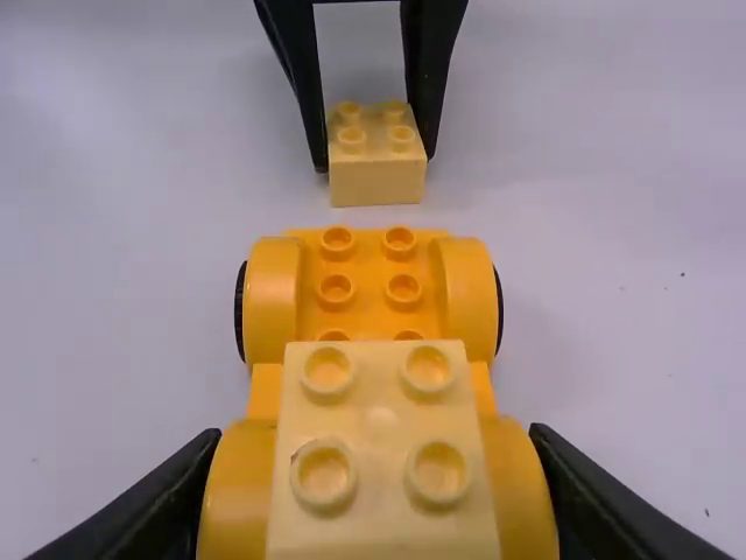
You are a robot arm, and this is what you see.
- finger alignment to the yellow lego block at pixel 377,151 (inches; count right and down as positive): [0, -2]
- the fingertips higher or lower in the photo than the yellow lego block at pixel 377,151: lower
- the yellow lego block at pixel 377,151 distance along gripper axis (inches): 3
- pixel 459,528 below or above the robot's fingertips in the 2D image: below
